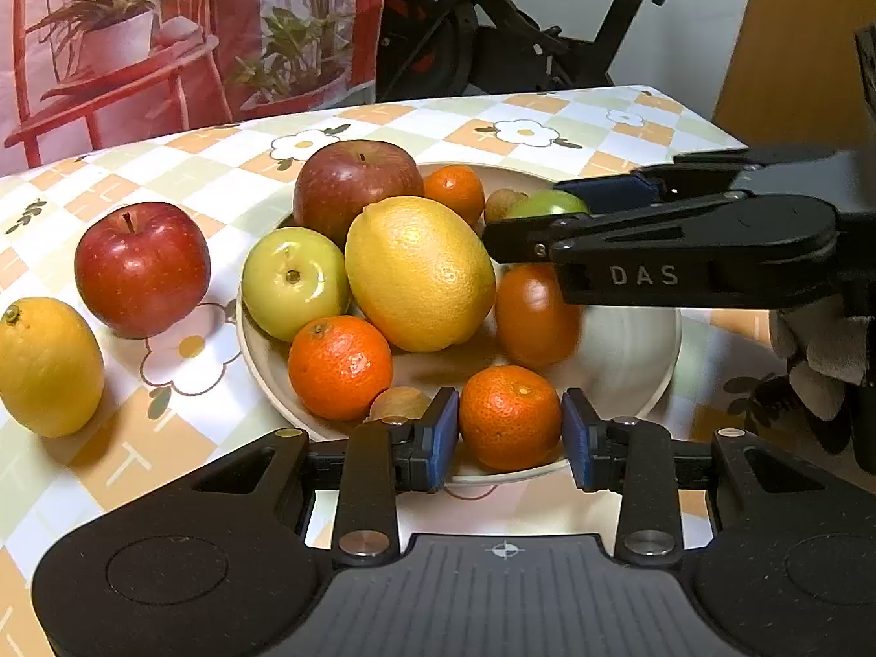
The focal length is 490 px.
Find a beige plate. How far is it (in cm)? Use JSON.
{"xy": [622, 363], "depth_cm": 20.6}
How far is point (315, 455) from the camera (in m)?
0.092
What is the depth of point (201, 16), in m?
0.659
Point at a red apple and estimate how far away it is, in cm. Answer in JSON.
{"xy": [144, 261], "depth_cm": 16.0}
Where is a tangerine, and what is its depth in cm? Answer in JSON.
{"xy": [341, 363], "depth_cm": 15.8}
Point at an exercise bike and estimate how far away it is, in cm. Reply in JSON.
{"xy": [435, 48], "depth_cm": 120.2}
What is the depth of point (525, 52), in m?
1.095
